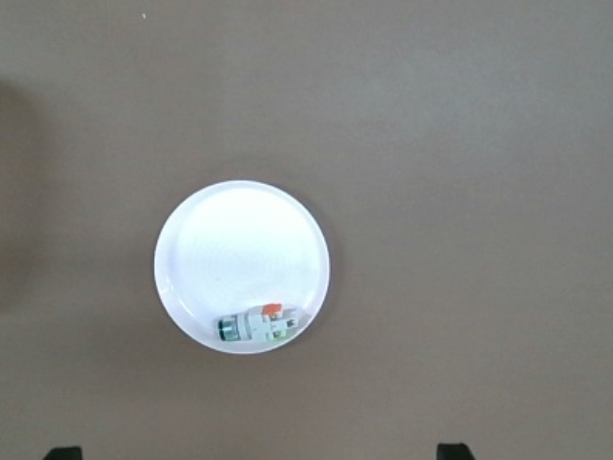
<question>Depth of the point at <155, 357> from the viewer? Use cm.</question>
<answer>65.6</answer>
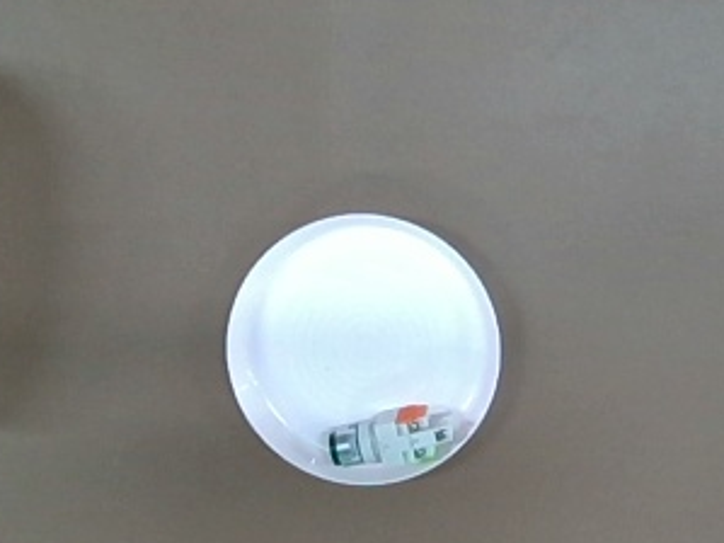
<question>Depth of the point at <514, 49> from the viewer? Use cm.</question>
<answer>61.7</answer>
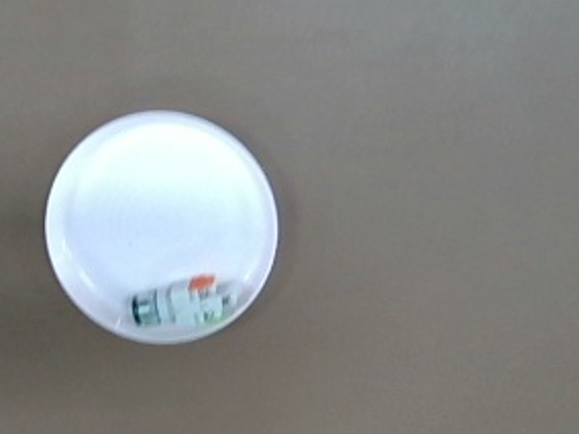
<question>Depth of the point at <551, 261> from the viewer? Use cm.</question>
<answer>64.8</answer>
